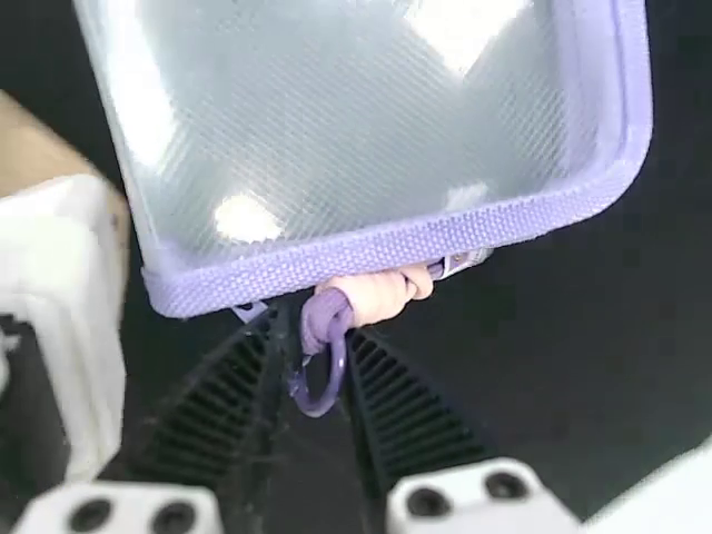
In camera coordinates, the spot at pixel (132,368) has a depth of 21.7 centimetres.
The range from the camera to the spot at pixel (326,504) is 28.7 centimetres.
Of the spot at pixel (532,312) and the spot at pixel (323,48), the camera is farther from the spot at pixel (532,312).
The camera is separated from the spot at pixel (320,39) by 16.6 centimetres.
